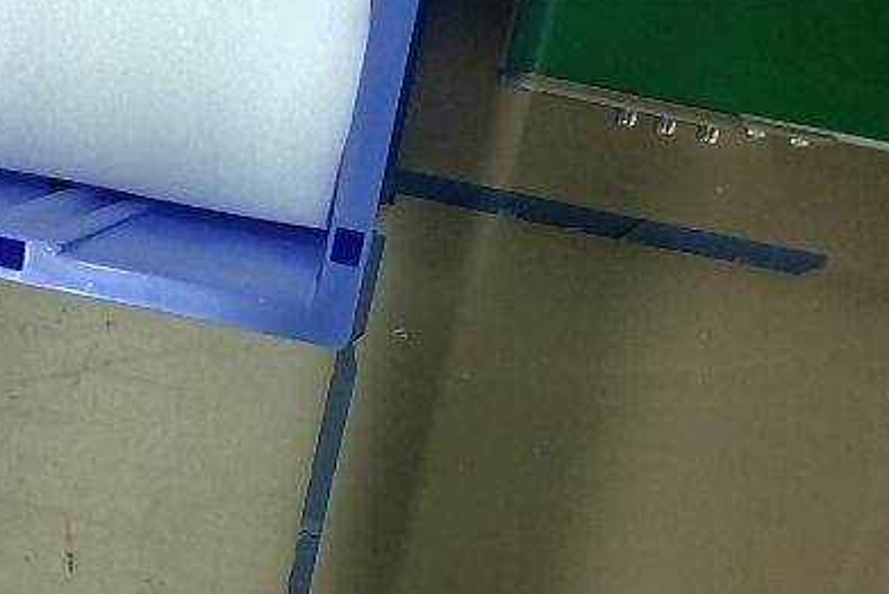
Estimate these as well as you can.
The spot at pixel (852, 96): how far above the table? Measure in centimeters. 7.2
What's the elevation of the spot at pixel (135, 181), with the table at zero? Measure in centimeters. 3.5
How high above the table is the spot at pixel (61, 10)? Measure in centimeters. 3.4
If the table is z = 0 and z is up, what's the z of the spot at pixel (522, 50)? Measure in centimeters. 6.7
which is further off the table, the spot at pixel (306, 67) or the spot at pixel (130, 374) spot at pixel (306, 67)
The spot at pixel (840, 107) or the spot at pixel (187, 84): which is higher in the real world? spot at pixel (840, 107)
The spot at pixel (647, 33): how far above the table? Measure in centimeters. 7.2
